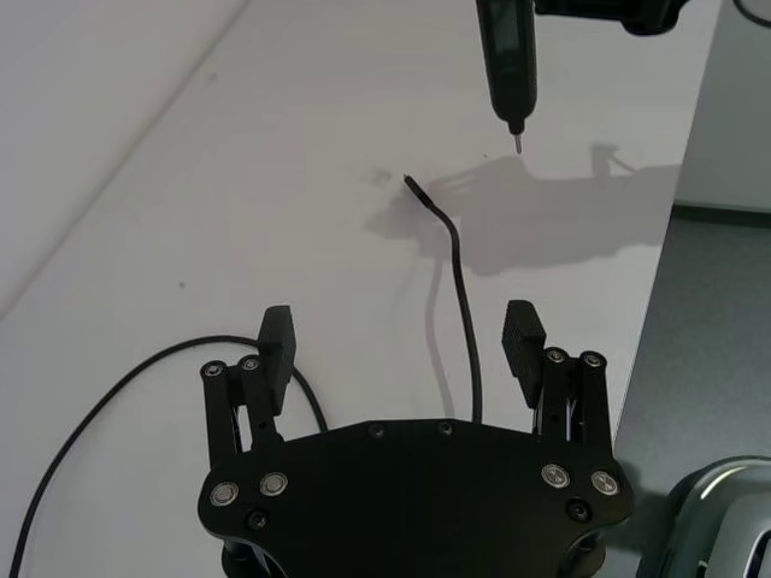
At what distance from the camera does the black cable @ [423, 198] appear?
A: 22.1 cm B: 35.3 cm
B
